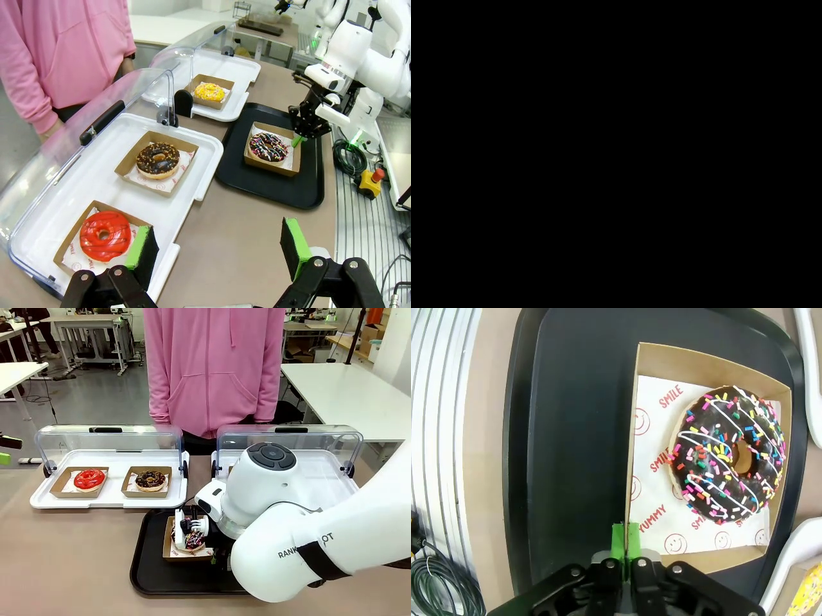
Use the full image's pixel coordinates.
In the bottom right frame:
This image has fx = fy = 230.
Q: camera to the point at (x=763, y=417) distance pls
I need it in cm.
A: 12.1 centimetres
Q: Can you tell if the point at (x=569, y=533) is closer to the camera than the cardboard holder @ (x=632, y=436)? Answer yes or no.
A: No
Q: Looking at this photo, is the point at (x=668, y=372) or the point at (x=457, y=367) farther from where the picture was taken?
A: The point at (x=457, y=367)
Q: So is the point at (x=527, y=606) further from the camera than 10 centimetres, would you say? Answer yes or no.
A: No
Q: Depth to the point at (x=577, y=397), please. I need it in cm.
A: 15.2 centimetres
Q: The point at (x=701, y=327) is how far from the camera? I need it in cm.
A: 15.7 centimetres
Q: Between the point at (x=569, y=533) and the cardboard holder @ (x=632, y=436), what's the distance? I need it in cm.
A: 8.8 centimetres
